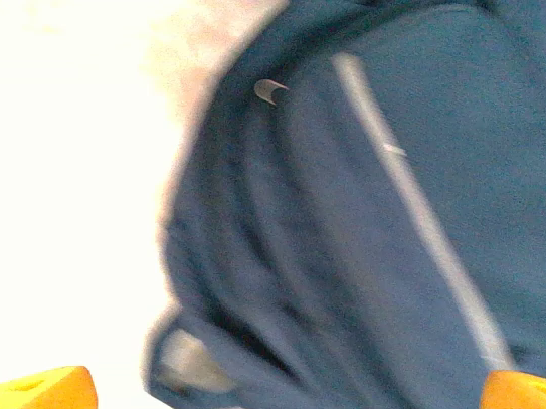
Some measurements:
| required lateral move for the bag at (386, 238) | right |
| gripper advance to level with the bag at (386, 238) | 10.9 cm |
